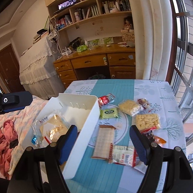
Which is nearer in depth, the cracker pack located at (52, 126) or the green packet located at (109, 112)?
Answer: The cracker pack
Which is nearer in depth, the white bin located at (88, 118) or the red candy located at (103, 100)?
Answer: The white bin
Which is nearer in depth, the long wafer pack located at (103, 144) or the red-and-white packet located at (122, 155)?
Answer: The red-and-white packet
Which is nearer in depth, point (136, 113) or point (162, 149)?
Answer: Point (162, 149)
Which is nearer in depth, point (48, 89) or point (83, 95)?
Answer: Point (83, 95)
